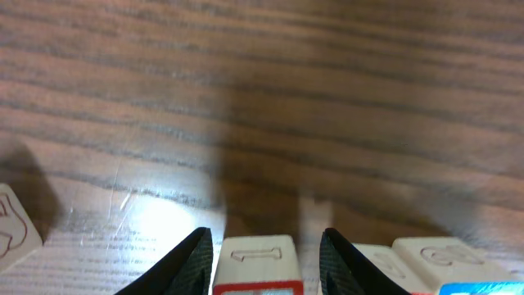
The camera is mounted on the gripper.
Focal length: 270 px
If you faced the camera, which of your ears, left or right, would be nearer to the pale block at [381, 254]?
left
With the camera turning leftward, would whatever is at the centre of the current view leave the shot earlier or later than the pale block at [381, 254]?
later
